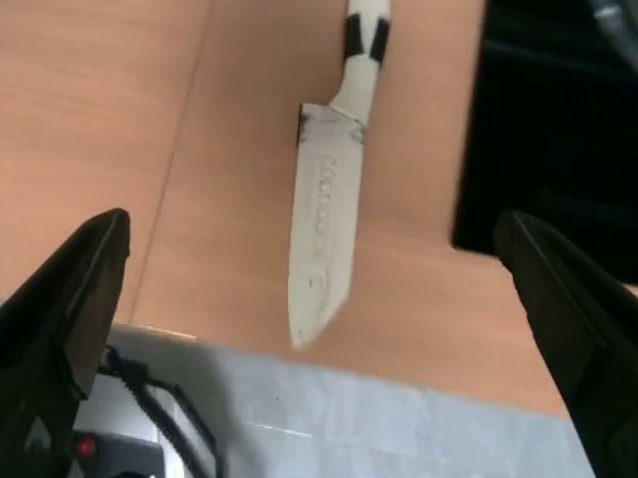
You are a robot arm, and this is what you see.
How far away does the surface at <421, 477> sit from the point where this was shot?
1061 millimeters
Work out how far the surface at <457, 272> is from the camera's viewpoint.
328 millimeters
Figure out the depth difference between the surface at <591, 15> and the closer surface at <89, 202>
52 millimeters
Between the surface at <113, 70> and the surface at <404, 450>, which is at greater depth?
the surface at <404, 450>
